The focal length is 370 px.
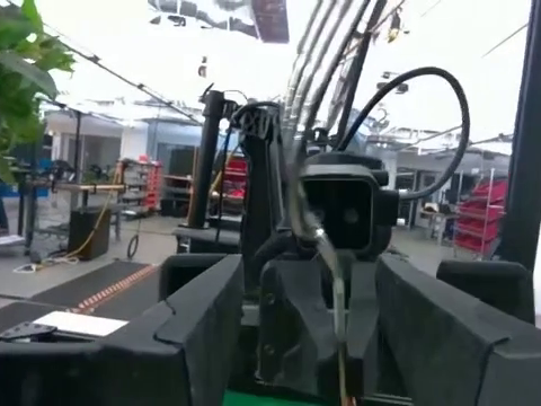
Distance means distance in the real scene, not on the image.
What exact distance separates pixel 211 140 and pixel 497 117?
168.26 inches

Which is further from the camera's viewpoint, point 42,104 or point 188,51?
point 188,51

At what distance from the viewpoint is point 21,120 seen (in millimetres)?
326

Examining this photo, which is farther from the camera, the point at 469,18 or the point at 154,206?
the point at 154,206

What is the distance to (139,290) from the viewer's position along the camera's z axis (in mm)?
3224

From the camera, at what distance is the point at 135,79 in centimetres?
476.2

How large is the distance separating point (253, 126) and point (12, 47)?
0.902 feet

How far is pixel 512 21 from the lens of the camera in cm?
394.8

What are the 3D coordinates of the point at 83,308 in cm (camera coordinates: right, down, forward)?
(-139.6, 78.9, 273.1)

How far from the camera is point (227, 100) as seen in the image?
0.937 metres

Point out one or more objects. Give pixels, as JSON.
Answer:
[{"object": "fork", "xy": [338, 305]}]

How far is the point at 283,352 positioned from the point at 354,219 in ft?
0.275

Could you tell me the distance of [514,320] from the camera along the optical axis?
0.214ft

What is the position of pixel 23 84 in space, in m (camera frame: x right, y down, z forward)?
(-0.207, -0.099, 0.306)

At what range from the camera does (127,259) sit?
4.085 m

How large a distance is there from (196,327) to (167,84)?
5197mm

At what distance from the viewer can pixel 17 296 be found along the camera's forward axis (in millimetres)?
2847

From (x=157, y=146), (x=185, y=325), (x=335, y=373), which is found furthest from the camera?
(x=157, y=146)
